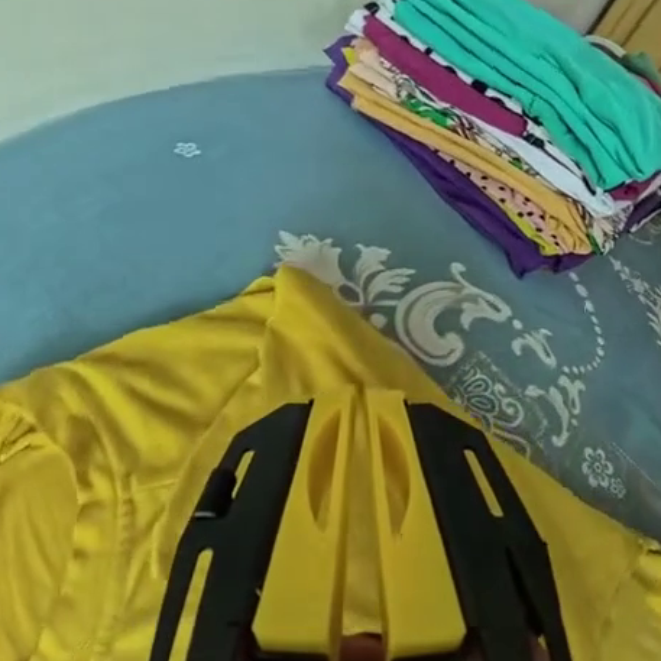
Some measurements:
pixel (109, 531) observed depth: 20 centimetres.
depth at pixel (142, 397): 24 centimetres.
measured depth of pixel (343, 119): 52 centimetres.
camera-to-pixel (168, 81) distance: 48 centimetres.
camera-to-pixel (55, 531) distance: 19 centimetres.
